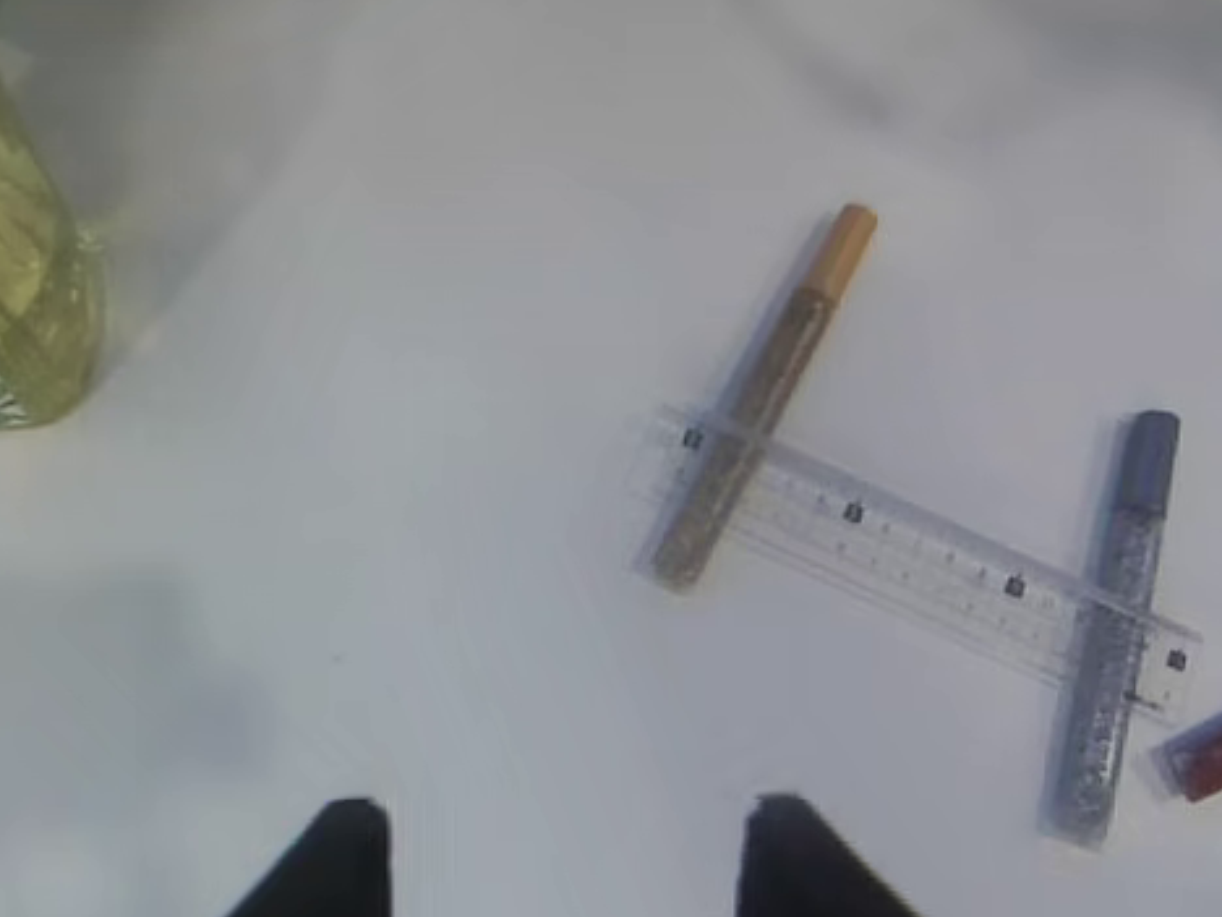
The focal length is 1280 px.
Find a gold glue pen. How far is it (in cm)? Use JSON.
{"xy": [761, 395], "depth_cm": 37.0}
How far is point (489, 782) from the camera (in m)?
0.344
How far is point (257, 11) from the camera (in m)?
0.386
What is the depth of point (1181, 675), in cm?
36.7
